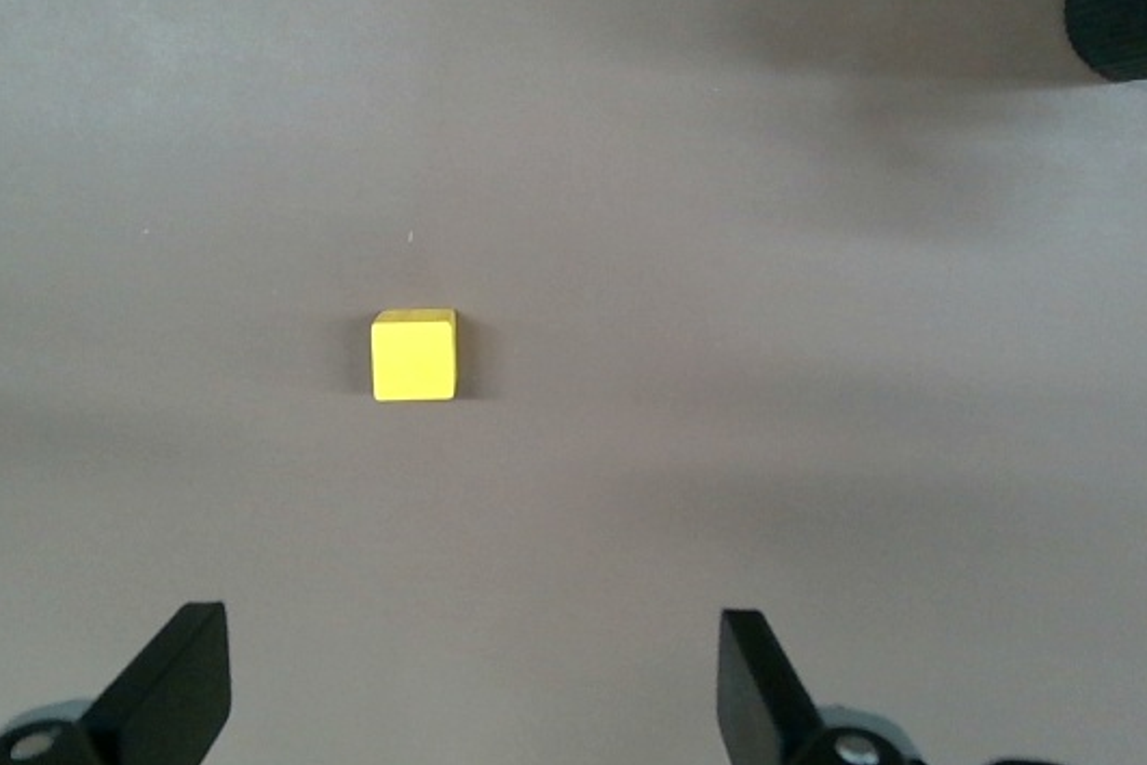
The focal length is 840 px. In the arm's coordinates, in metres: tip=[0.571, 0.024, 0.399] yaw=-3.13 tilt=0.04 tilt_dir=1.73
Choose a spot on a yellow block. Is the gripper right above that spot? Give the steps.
Yellow block: pixel (413, 342)
Where the gripper would land: (511, 322)
Gap right in the picture ≈ -0.059 m
Gap up in the picture ≈ -0.003 m
Picture right, in the arm's axes = (cos(yaw), sin(yaw)) = (cos(-3.13), sin(-3.13)) = (-1.000, -0.012)
Picture up, in the arm's axes = (-sin(yaw), cos(yaw)) = (0.012, -1.000)
Move = gap right × picture right + gap up × picture up = -0.059 × (-1.000, -0.012) + (-0.003) × (0.012, -1.000) = (0.059, 0.004) m
Goal = tip + move = (0.571, 0.024) + (0.059, 0.004) = (0.630, 0.028) m
Distance to move = √(0.059² + 0.004²) = 0.059 m
Lined up (within 0.02 m)? 0.059 ≥ 0.02, so no
